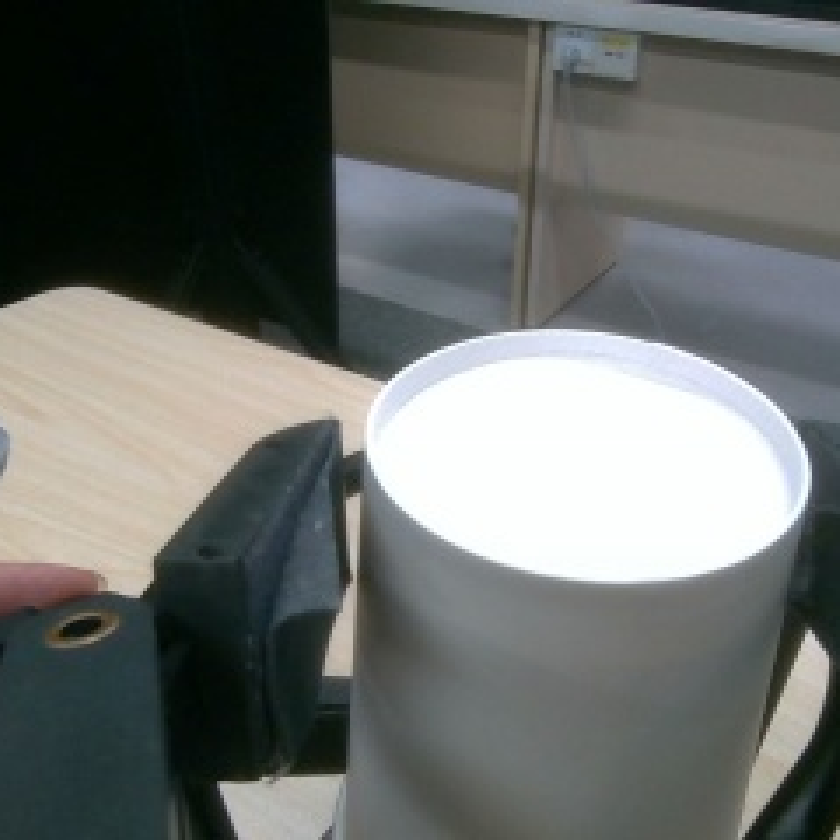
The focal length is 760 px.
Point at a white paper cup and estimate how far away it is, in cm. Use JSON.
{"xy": [586, 484], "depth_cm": 8.4}
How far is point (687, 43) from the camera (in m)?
1.389
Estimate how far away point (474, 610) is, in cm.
7.4
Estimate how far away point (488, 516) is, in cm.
7.8
